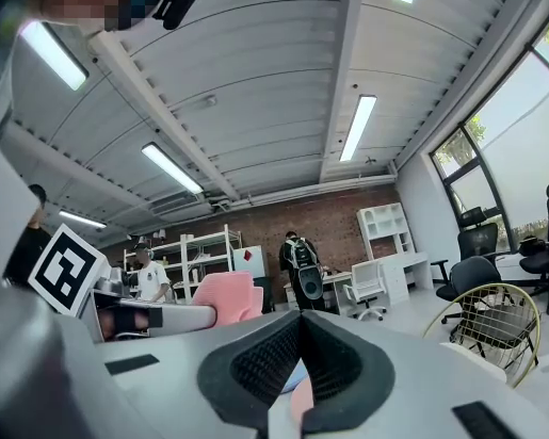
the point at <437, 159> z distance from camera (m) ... 2.02
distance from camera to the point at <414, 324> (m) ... 1.19
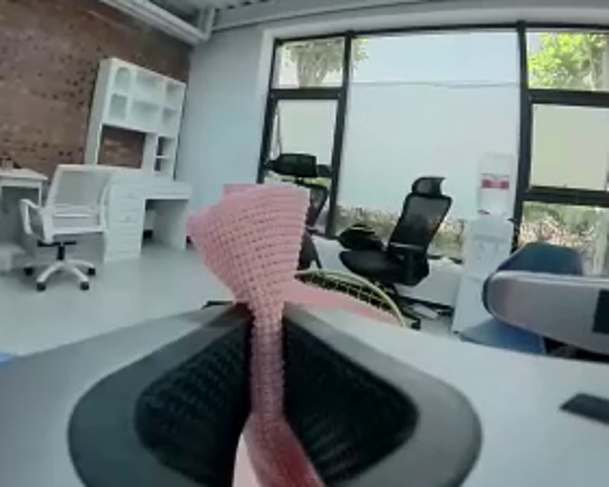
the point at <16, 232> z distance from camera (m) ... 1.95
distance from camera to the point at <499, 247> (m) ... 2.12
